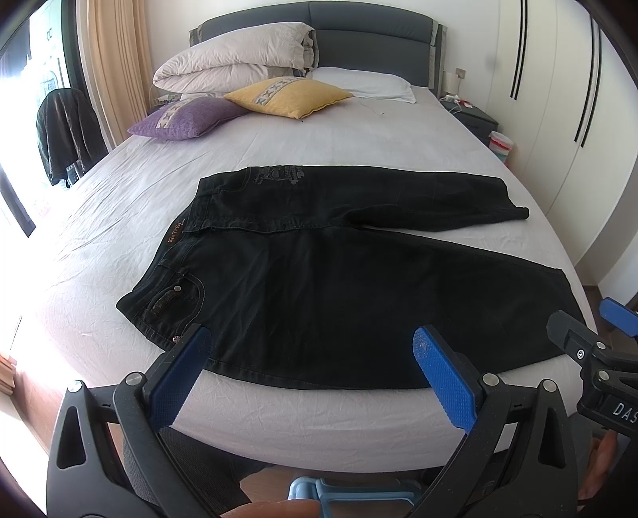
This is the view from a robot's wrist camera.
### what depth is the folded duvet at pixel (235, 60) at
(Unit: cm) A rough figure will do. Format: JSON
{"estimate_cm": 101}

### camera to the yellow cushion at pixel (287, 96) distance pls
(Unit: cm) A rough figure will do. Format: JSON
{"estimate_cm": 78}

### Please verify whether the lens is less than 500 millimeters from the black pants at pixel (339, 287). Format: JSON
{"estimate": true}

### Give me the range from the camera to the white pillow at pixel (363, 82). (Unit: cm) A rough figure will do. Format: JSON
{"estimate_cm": 121}

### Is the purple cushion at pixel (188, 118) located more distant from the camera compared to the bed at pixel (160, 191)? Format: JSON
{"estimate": true}

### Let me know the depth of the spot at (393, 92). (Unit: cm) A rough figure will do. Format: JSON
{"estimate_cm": 117}

